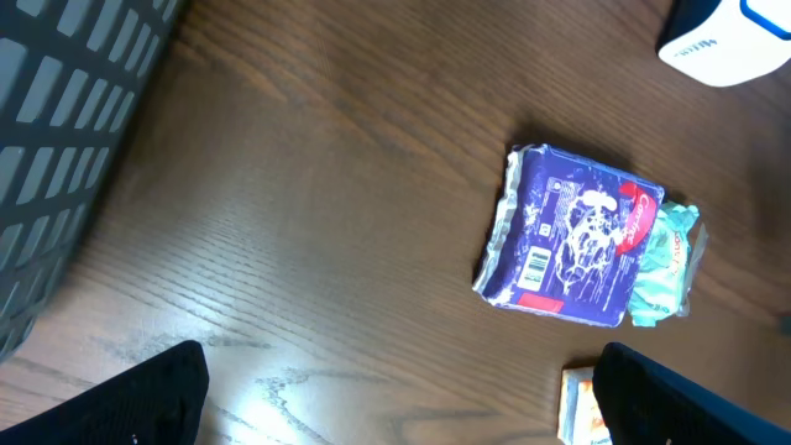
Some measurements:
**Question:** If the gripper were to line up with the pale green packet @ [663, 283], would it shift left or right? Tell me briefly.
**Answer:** Right, as far as I can tell.

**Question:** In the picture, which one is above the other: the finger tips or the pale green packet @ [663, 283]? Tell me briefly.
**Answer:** In the picture, the pale green packet @ [663, 283] is above the finger tips.

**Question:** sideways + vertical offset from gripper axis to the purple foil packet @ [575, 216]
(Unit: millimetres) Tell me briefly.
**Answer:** You'd move 133mm right and 56mm down.

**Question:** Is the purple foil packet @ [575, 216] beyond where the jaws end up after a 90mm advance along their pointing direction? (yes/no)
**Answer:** Yes.

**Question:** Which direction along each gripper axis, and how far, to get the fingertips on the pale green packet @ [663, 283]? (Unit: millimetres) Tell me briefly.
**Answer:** It's 232mm right, 129mm down and 220mm forward.

